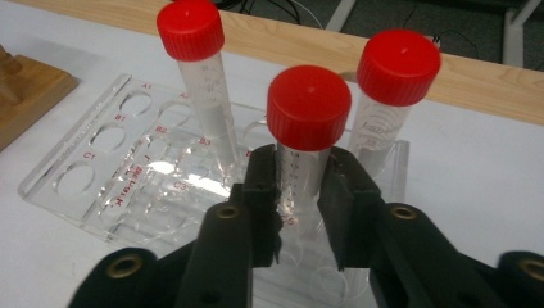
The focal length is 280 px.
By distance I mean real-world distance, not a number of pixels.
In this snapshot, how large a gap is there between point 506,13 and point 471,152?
63.26 inches

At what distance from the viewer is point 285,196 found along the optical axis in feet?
0.303

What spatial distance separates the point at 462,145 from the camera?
0.209m

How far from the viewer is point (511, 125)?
21.8 centimetres

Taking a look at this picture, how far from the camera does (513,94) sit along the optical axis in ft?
0.855

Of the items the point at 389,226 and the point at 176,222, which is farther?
the point at 176,222

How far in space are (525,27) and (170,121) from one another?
1.741 metres

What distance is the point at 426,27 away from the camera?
1298 mm

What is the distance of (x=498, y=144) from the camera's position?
0.685 ft

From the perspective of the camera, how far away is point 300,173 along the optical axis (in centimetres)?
7.9

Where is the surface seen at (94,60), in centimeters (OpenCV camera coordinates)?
(-17.9, -9.3, 28.0)

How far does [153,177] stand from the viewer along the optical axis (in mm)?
124

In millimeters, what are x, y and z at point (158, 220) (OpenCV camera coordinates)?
(-46, 27, 113)

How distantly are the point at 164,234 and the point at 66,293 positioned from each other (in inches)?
4.24

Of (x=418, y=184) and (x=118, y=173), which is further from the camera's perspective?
(x=418, y=184)

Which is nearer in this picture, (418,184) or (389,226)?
(389,226)

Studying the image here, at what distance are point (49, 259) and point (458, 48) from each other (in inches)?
59.17
